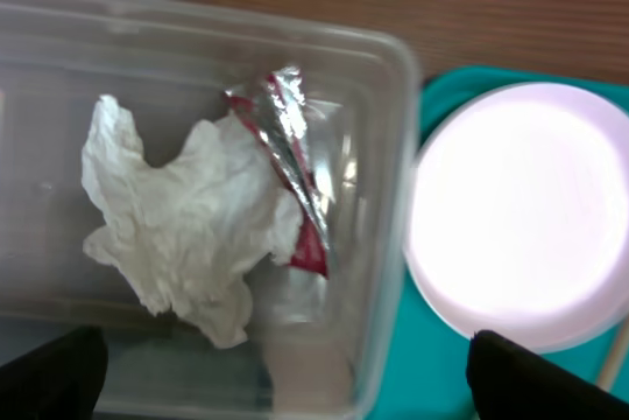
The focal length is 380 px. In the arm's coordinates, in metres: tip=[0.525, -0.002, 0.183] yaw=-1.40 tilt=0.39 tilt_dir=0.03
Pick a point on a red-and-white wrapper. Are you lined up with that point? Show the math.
Red-and-white wrapper: at (268, 104)
Spot straight below the gripper: (273, 252)
Gap right in the picture ≈ -0.004 m
Gap up in the picture ≈ 0.083 m
Picture right, in the arm's axes = (cos(yaw), sin(yaw)) = (cos(-1.40), sin(-1.40)) = (0.170, -0.985)
Picture up, in the arm's axes = (-sin(yaw), cos(yaw)) = (0.985, 0.170)
Move = gap right * picture right + gap up * picture up = -0.004 * (0.170, -0.985) + 0.083 * (0.985, 0.170) = (0.081, 0.018) m
Target = tip + move = (0.525, -0.002) + (0.081, 0.018) = (0.606, 0.016) m
Distance to move = sqrt(0.081^2 + 0.018^2) = 0.083 m
Lined up (within 0.02 m)? 0.083 >= 0.02, so no
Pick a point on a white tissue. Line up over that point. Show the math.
White tissue: at (203, 214)
Spot straight below the gripper: (273, 252)
Gap right in the picture ≈ -0.045 m
Gap up in the picture ≈ 0.021 m
Picture right, in the arm's axes = (cos(yaw), sin(yaw)) = (cos(-1.40), sin(-1.40)) = (0.170, -0.985)
Picture up, in the arm's axes = (-sin(yaw), cos(yaw)) = (0.985, 0.170)
Move = gap right * picture right + gap up * picture up = -0.045 * (0.170, -0.985) + 0.021 * (0.985, 0.170) = (0.013, 0.048) m
Target = tip + move = (0.525, -0.002) + (0.013, 0.048) = (0.538, 0.046) m
Distance to move = sqrt(0.013^2 + 0.048^2) = 0.050 m
Lined up already (within 0.02 m)? 0.050 >= 0.02, so no
